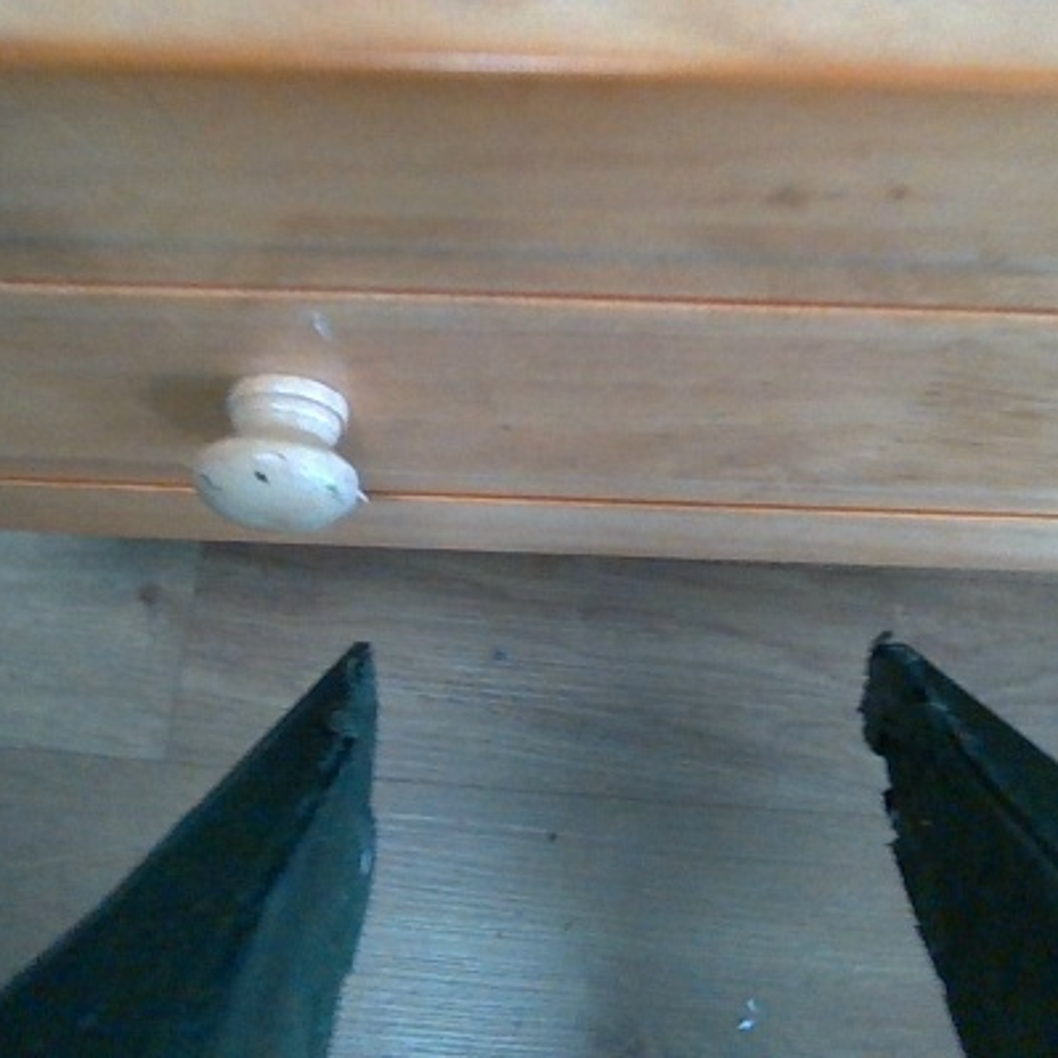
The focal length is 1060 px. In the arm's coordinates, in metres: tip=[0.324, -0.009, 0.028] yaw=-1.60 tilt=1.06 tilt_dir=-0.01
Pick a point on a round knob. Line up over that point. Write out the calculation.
Round knob: pixel (279, 452)
Going straight down, the gripper lands at: (572, 963)
Error right in the image ≈ -0.044 m
Error up in the image ≈ 0.043 m
Image right, in the arm's axes = (cos(yaw), sin(yaw)) = (cos(-1.60), sin(-1.60)) = (-0.029, -1.000)
Image up, in the arm's axes = (-sin(yaw), cos(yaw)) = (1.000, -0.029)
Move = error right × image right + error up × image up = -0.044 × (-0.029, -1.000) + 0.043 × (1.000, -0.029) = (0.044, 0.043) m
Goal = tip + move = (0.324, -0.009) + (0.044, 0.043) = (0.368, 0.034) m
Distance to move = √(0.044² + 0.043²) = 0.062 m
Already lined up (within 0.02 m)? 0.062 ≥ 0.02, so no
